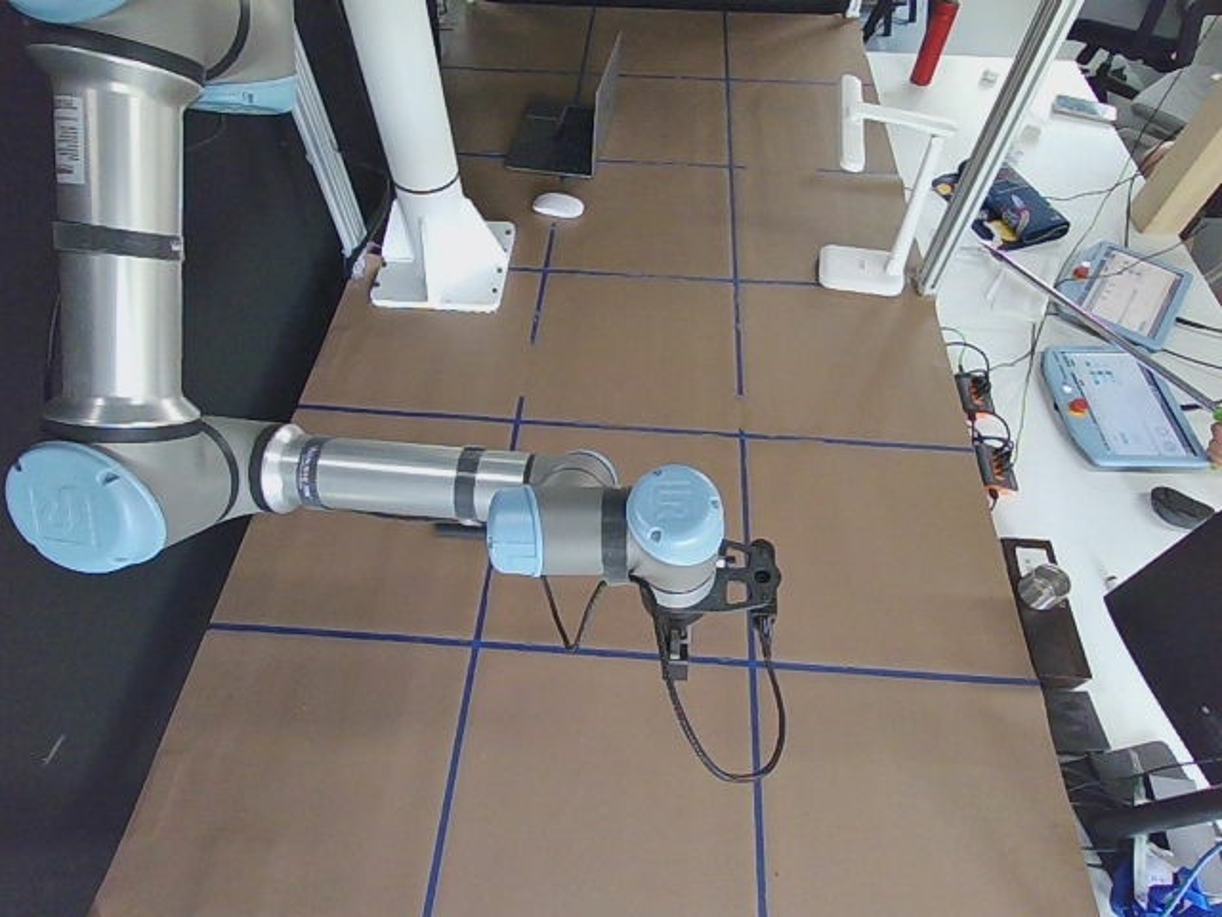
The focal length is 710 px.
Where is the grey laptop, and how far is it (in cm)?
(558, 140), 173.8 cm
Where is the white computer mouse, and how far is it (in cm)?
(556, 205), 157.5 cm
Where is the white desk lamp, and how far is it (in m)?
(846, 268), 1.452 m
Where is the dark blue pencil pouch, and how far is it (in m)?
(1014, 211), 1.716 m
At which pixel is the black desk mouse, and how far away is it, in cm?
(1182, 511), 124.5 cm
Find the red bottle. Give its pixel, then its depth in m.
(936, 29), 2.003 m
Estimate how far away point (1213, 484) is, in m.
1.302
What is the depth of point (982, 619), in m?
1.044
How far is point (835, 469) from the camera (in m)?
1.198
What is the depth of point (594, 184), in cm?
164.3
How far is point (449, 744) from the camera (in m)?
0.945
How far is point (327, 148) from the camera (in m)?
1.264
